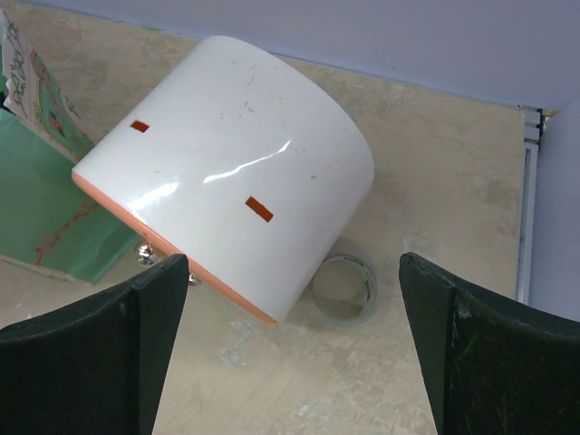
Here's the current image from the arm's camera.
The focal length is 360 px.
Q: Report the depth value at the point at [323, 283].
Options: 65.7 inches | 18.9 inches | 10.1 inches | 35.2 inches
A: 18.9 inches
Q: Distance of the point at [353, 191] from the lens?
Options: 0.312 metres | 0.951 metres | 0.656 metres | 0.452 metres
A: 0.312 metres
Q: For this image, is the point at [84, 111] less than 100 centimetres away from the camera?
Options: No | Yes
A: Yes
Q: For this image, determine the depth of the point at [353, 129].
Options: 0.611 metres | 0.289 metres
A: 0.289 metres
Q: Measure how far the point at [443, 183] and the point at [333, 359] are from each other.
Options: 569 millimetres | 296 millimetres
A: 296 millimetres
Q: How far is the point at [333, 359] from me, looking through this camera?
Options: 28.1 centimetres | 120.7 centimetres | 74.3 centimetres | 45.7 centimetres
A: 45.7 centimetres
